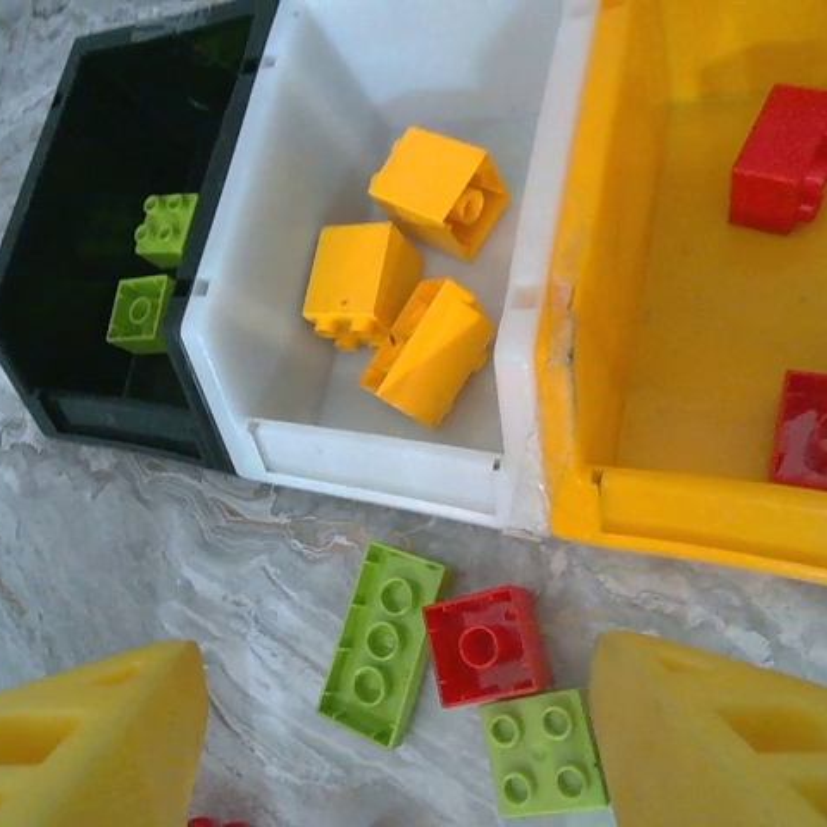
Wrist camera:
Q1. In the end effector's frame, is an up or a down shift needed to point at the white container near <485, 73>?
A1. up

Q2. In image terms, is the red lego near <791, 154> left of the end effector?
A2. no

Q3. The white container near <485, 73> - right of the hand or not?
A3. yes

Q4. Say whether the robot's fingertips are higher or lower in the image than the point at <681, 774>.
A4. higher

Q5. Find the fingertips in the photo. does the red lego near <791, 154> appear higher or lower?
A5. higher

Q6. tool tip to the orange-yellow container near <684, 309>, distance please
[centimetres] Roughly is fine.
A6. 18 centimetres

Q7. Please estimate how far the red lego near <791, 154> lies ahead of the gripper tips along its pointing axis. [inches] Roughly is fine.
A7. 5 inches

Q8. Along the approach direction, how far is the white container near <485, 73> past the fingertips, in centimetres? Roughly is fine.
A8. 22 centimetres

